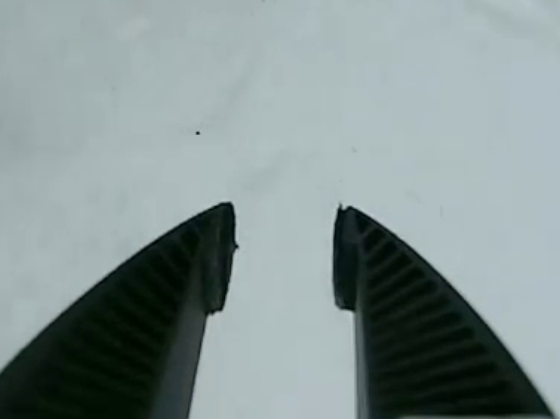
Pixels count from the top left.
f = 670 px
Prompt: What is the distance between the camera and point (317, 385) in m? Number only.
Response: 0.254

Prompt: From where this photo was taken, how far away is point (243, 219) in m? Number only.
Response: 0.226

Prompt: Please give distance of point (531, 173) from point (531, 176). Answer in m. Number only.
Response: 0.001

